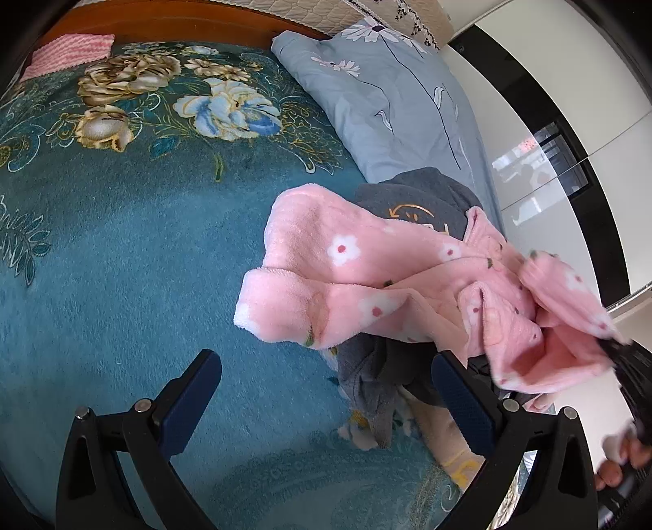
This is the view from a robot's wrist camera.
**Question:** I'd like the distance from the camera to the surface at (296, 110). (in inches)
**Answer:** 17.2 in

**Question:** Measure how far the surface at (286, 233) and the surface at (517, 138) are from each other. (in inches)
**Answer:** 62.5 in

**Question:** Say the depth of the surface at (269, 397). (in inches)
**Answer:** 8.2 in

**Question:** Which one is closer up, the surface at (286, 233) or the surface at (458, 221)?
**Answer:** the surface at (286, 233)

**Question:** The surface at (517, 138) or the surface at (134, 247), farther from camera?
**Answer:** the surface at (517, 138)

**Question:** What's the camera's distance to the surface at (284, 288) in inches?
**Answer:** 7.2 in

